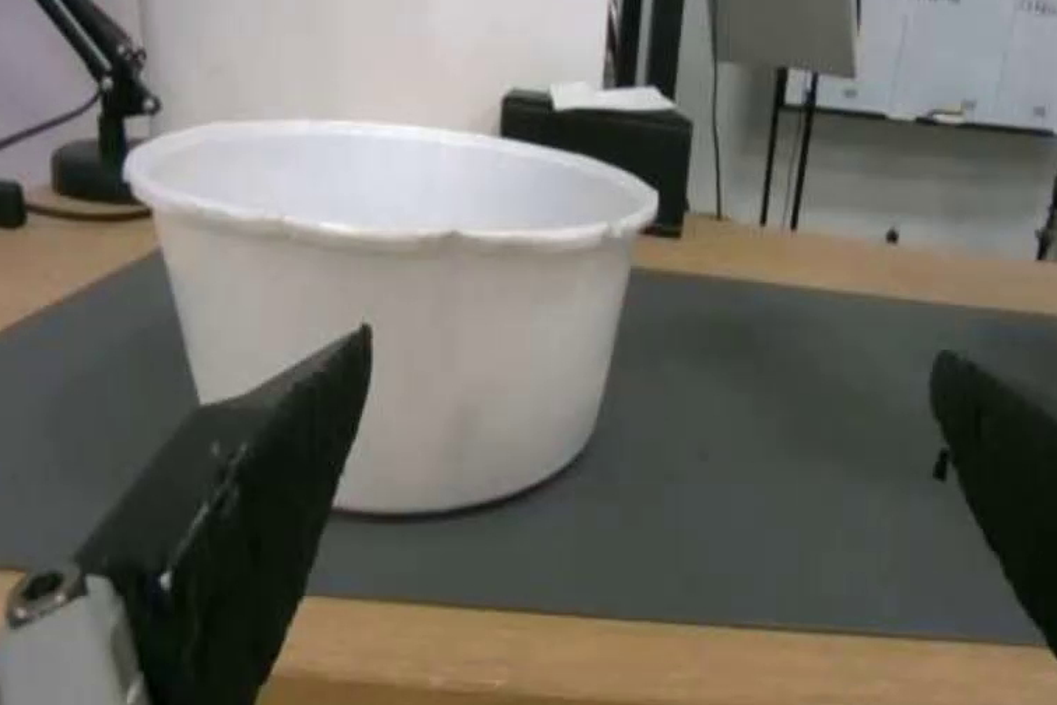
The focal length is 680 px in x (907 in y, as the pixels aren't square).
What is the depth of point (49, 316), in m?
0.386
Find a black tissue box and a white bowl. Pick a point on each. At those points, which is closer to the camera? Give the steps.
Black tissue box: pixel (646, 146), depth ≈ 70.4 cm
White bowl: pixel (478, 251), depth ≈ 23.1 cm
Depths: 23.1 < 70.4
Answer: white bowl
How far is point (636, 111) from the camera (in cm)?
69.9
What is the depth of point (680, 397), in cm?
40.0
